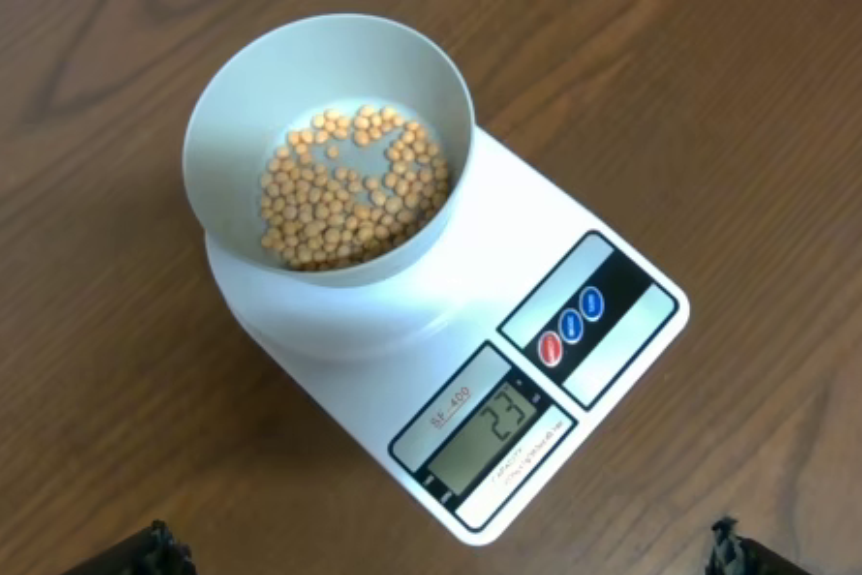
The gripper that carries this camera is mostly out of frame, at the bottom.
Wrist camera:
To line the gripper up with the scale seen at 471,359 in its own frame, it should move 0.8 cm to the right and 5.8 cm down.
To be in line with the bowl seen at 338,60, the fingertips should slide 5.1 cm to the left.
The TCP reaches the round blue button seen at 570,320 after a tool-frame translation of 5.4 cm to the right, 4.4 cm down and 19.5 cm forward.
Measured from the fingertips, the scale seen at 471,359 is 19.4 cm away.
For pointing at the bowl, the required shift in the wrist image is up.
